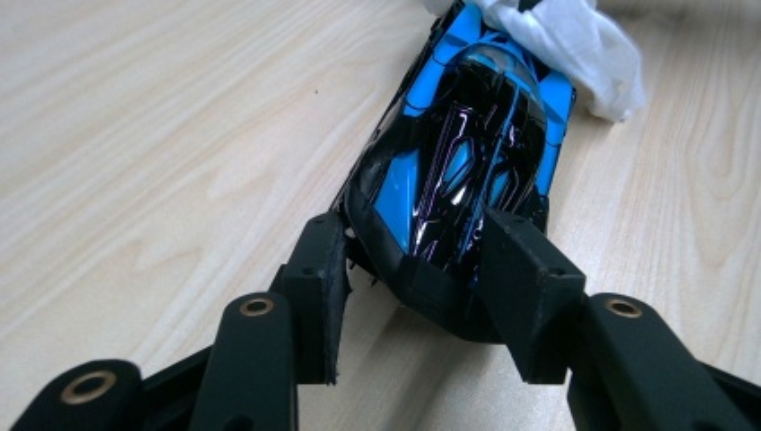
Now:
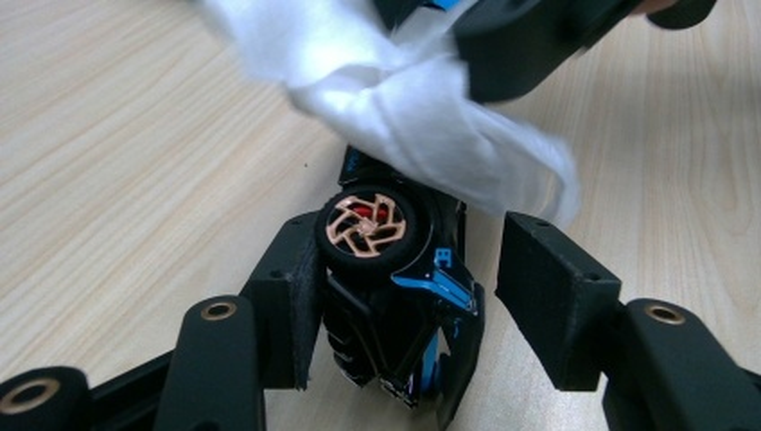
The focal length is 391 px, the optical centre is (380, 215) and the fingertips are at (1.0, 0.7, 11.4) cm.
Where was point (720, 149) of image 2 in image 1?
[727, 121]
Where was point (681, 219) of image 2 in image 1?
[669, 179]
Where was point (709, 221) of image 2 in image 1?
[697, 184]
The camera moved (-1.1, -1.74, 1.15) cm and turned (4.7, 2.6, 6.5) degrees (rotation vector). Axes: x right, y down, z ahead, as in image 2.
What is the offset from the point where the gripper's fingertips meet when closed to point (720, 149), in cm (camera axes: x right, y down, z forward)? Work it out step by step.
Same point in image 1: (727, 121)
Lens distortion: small
With the camera's turn undone = (727, 121) rotated by (-4.7, -2.6, -6.5) degrees = (680, 122)
Disparity in x = 680 − 720 = -40 px
Pixels from centre = 680 − 380 = 300 px
Depth = (focal length × move right − pixels from centre × move ahead) ÷ disparity = (391 × (-1.1) − 300 × 1.15) ÷ (-40) = (-430.1 − 345) ÷ (-40) = -775.1 ÷ (-40) = 19.4 cm
Right of the camera ≈ 17.1 cm
Down from the camera ≈ -3.3 cm
From the fingertips = (right, down, depth) − fingertips = (17.1, -3.3, 19.4) − (1.0, 0.7, 11.4) = (16.1, -4.0, 8.0) cm
Would the fingertips close on that exact spot? no
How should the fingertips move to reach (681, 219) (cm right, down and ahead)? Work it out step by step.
Same point in image 1: (669, 179)
Lens distortion: small
With the camera's turn undone = (669, 179) rotated by (-4.7, -2.6, -6.5) degrees = (637, 182)
Disparity in x = 637 − 681 = -44 px
Pixels from centre = 637 − 380 = 257 px
Depth = (focal length × move right − pixels from centre × move ahead) ÷ disparity = (391 × (-1.1) − 257 × 1.15) ÷ (-44) = (-430.1 − 295.55) ÷ (-44) = -725.65 ÷ (-44) = 16.5 cm
Right of the camera = (x − centre x) × depth ÷ focal length = (681 − 380) × 16.5 ÷ 391 = 12.7 cm
Down from the camera = (y − centre y) × depth ÷ focal length = (219 − 215) × 16.5 ÷ 391 = 0.2 cm
From the fingertips = (right, down, depth) − fingertips = (12.7, 0.2, 16.5) − (1.0, 0.7, 11.4) = (11.7, -0.5, 5.1) cm
Would the fingertips close on that exact spot? no
